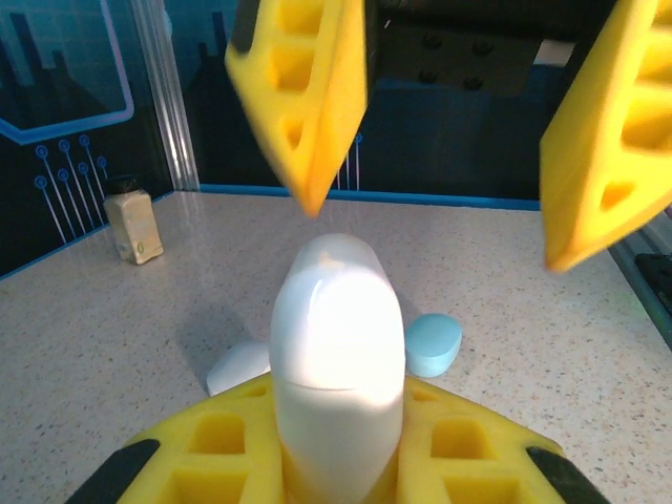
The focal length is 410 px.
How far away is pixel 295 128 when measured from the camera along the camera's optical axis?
91 millimetres

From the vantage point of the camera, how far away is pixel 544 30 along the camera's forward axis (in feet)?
0.404

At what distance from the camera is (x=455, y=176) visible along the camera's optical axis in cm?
69.1

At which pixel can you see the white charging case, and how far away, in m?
(336, 335), 0.057 m

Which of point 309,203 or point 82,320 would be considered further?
point 82,320

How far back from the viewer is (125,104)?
2.296 ft

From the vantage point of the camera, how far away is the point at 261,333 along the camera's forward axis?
377mm

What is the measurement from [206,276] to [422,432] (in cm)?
44.7

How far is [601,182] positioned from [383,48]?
0.300 ft

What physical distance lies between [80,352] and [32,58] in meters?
0.438

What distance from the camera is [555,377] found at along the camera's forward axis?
0.307 m

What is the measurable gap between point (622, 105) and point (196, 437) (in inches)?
3.77

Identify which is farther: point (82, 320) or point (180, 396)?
point (82, 320)

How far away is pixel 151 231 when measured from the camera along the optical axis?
51.3 centimetres

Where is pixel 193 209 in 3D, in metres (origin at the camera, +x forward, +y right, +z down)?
(0.689, -0.240, -0.071)

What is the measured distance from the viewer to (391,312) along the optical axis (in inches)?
2.42

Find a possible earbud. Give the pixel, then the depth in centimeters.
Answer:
(240, 366), 29.9 centimeters

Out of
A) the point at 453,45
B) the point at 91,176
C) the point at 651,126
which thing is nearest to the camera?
the point at 651,126

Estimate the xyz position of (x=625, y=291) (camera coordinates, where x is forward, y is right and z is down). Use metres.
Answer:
(0.403, 0.289, 0.040)
